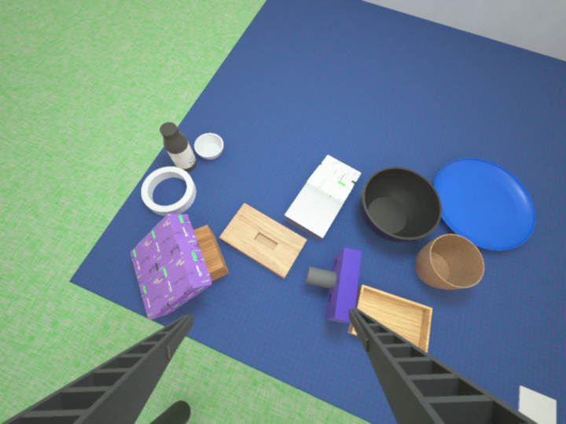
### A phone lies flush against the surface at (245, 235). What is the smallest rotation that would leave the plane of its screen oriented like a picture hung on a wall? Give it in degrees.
90°

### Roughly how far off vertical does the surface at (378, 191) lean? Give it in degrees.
39°

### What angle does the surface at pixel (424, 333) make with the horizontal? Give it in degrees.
87°

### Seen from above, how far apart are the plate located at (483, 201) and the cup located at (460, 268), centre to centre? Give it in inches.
7 inches

